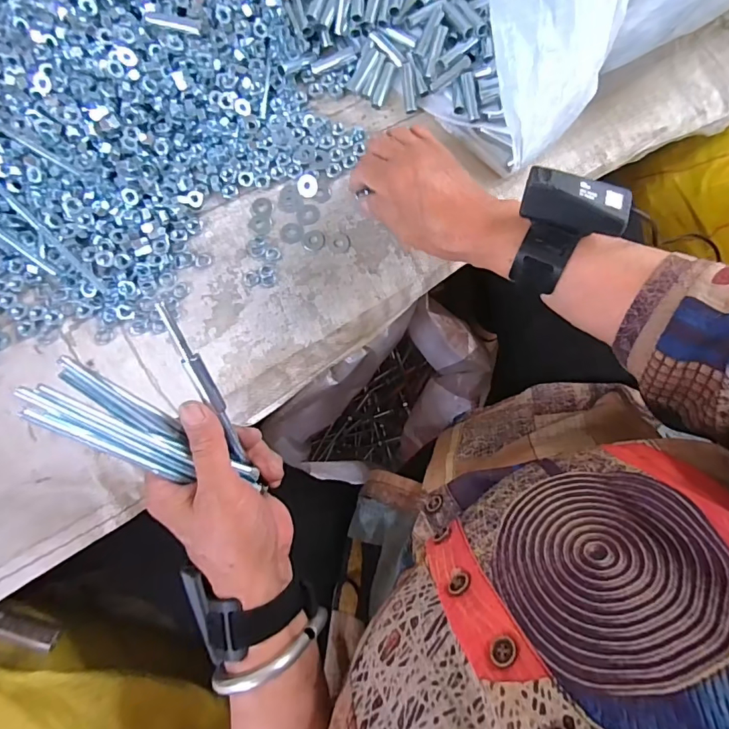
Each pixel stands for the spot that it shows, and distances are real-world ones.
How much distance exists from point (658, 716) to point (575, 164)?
405mm

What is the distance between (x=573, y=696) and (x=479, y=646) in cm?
4.6

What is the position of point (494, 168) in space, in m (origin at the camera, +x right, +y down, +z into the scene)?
(0.121, -0.183, 0.411)

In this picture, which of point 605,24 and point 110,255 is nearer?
point 605,24

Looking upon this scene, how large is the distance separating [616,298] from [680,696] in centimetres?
22.6

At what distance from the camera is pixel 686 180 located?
1.609 ft

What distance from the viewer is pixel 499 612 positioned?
23.6cm

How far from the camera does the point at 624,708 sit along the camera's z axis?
180 millimetres

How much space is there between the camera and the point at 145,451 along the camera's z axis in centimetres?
30.6

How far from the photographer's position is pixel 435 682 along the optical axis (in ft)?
0.794

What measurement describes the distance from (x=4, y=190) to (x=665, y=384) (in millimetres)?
536

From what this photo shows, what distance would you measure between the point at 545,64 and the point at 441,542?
1.223 feet

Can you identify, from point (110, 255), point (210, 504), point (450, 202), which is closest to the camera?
point (210, 504)

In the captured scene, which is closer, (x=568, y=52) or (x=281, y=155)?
(x=568, y=52)

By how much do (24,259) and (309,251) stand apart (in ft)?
0.750

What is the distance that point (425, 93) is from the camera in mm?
413

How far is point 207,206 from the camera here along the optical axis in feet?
1.342

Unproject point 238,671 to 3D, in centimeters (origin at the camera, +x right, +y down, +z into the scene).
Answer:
(-7.4, 18.2, 30.1)

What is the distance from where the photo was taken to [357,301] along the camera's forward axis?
40.6cm

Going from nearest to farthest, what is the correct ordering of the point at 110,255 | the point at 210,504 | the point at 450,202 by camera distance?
the point at 210,504 → the point at 450,202 → the point at 110,255

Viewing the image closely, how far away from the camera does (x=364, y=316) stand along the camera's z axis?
0.410 m

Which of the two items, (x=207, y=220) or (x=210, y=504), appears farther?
(x=207, y=220)

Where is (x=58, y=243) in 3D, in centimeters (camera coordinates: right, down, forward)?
(-25.0, -10.2, 39.6)
